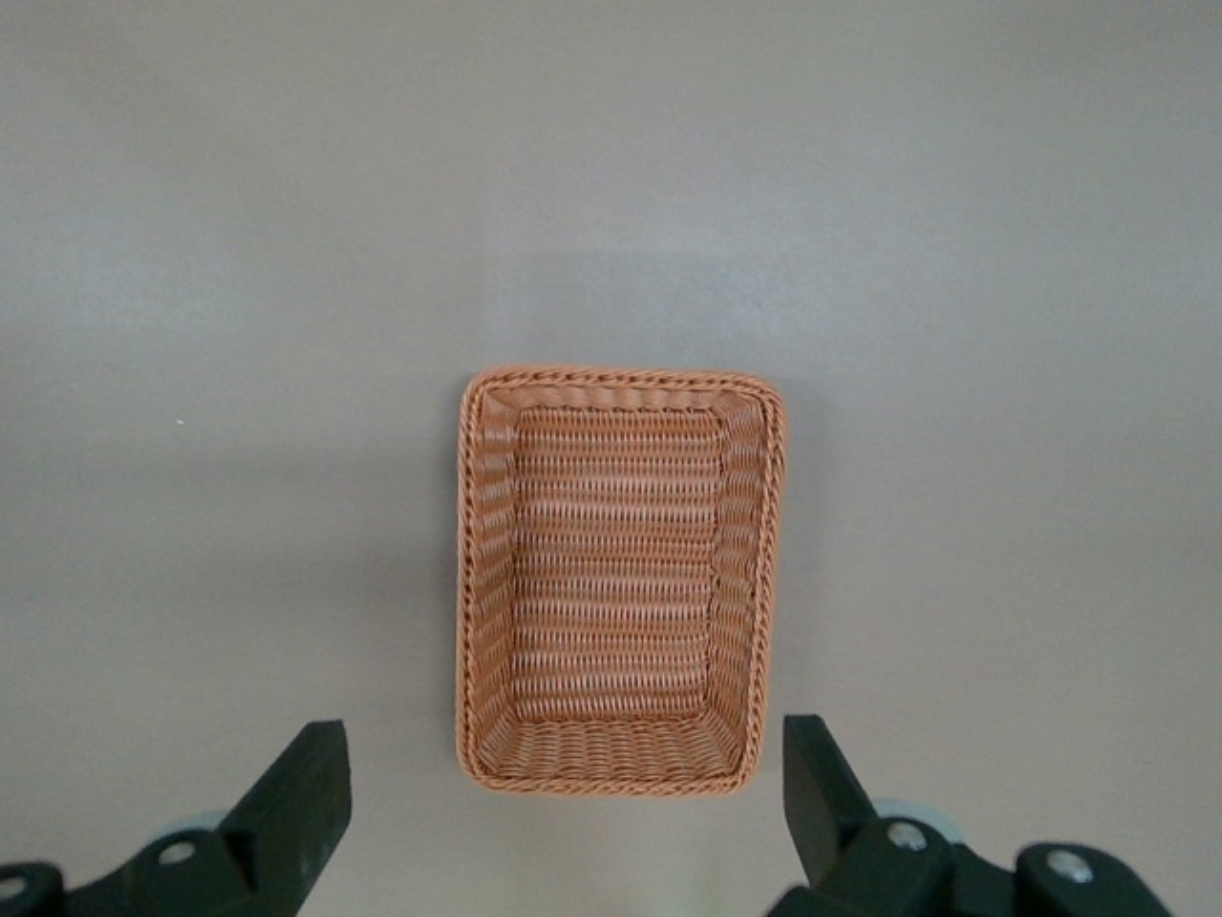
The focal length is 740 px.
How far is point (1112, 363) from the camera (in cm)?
61.0
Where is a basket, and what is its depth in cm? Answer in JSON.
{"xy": [621, 488], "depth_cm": 61.7}
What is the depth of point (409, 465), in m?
0.614
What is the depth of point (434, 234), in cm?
58.8
